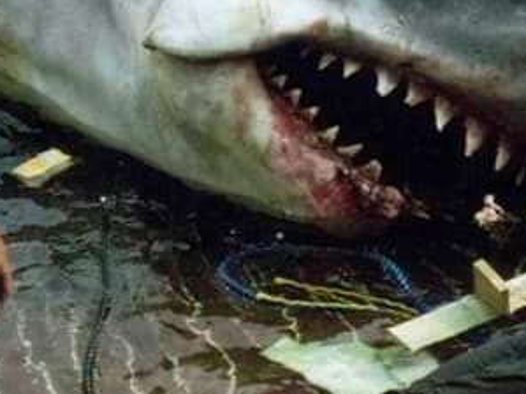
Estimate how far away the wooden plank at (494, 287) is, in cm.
455.5
